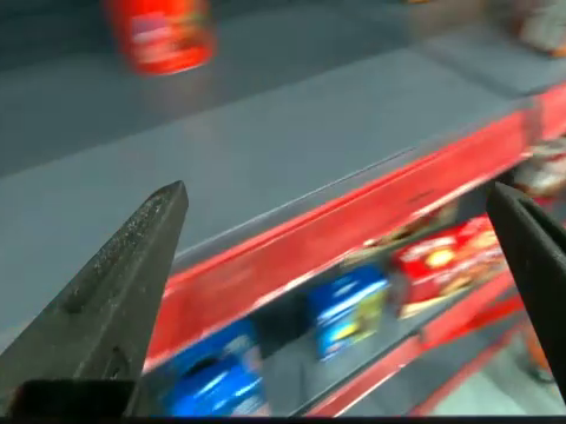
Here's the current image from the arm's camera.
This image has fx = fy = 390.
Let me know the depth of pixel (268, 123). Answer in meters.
0.284 meters
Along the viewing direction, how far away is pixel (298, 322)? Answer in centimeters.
61.0 centimeters
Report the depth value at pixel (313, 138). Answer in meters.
0.269 meters
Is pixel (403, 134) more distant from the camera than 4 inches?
Yes
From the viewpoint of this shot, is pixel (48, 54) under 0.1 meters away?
No
